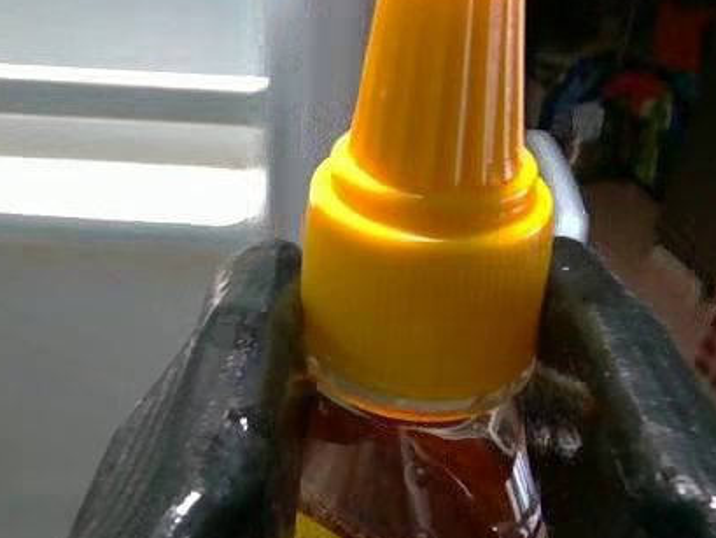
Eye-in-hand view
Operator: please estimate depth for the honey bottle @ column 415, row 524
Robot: 8.4 cm.
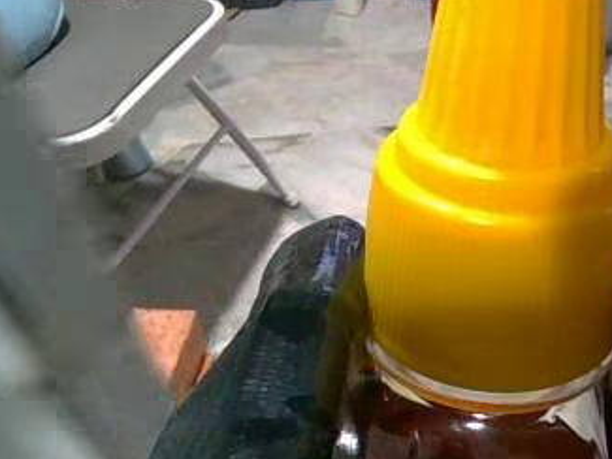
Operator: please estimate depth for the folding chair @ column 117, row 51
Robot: 100.7 cm.
